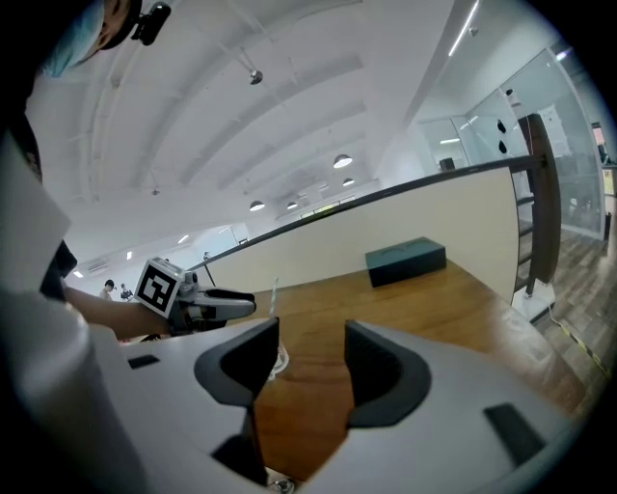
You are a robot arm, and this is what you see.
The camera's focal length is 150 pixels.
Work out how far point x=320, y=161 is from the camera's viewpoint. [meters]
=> ~4.845 m.
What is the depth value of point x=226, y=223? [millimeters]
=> ~5407 mm.
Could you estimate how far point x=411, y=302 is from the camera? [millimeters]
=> ~295 mm.
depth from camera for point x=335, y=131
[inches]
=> ~141.2 in.
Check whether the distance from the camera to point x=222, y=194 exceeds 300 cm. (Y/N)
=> Y.
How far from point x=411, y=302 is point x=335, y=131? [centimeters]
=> ~485.6 cm.
